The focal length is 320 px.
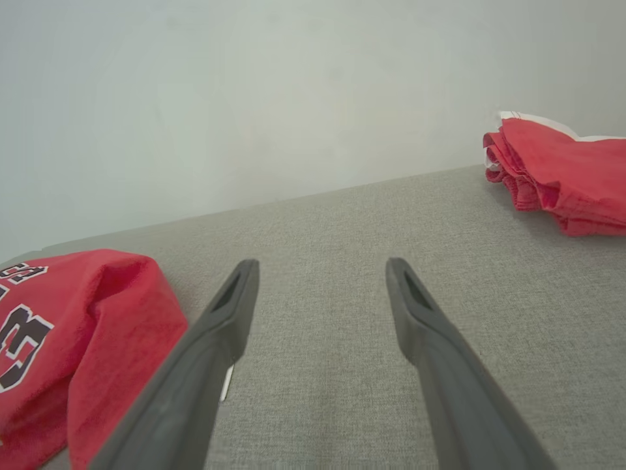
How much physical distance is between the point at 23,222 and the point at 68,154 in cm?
24.0

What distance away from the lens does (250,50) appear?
476mm

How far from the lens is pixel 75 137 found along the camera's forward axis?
588 mm

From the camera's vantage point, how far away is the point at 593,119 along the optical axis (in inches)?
17.13

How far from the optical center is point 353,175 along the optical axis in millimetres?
542

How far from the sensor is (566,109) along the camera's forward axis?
1.432 feet

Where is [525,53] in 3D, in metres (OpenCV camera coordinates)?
(0.285, -0.245, 0.416)

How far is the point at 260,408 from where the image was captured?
6.52 inches

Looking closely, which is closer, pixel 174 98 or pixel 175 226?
pixel 175 226

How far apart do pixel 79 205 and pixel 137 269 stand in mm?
569

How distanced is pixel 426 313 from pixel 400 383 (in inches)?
3.73

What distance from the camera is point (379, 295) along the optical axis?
0.210m

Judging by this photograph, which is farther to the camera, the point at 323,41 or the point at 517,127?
the point at 323,41

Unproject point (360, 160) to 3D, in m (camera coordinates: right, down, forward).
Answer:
(0.079, -0.123, 0.528)

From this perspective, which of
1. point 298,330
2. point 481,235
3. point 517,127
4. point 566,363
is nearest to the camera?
point 566,363

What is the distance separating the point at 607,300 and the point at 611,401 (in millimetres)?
64

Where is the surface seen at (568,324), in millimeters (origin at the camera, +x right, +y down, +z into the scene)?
(138, 48, 156)

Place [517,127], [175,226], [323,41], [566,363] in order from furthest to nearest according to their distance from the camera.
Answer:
1. [323,41]
2. [175,226]
3. [517,127]
4. [566,363]

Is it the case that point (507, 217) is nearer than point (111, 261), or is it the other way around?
point (111, 261)

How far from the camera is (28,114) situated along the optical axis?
0.582 meters

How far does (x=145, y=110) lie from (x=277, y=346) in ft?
1.662

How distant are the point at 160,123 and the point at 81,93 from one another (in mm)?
137

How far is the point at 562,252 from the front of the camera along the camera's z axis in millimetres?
199
